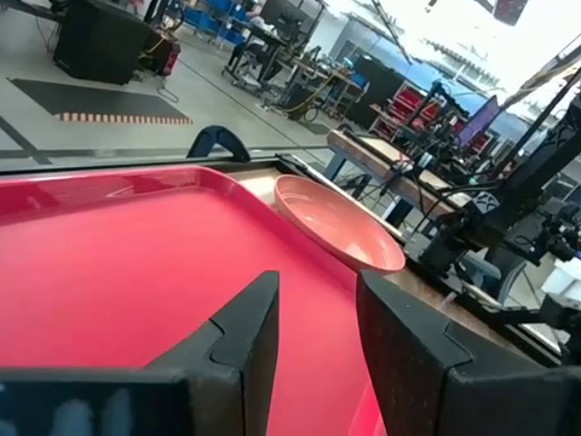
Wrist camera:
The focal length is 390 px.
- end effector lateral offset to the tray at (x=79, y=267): 17.1 centimetres left
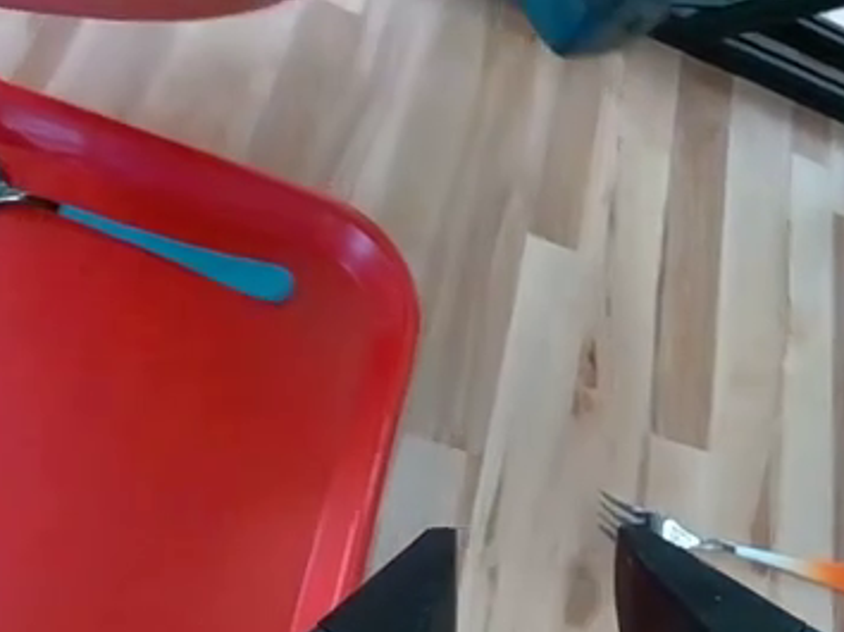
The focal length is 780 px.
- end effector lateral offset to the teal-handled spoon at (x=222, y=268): 13.7 centimetres left
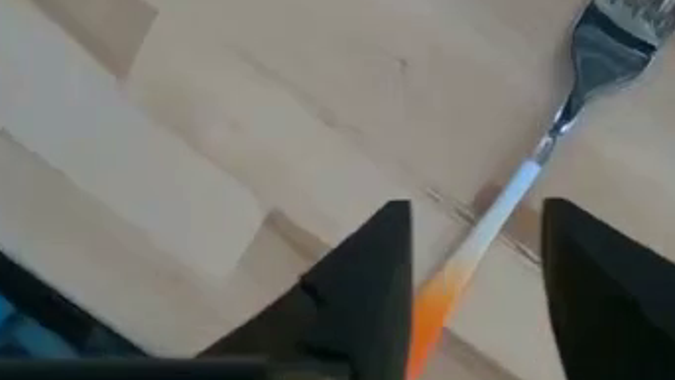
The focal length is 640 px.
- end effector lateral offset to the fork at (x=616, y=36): 4.9 centimetres right
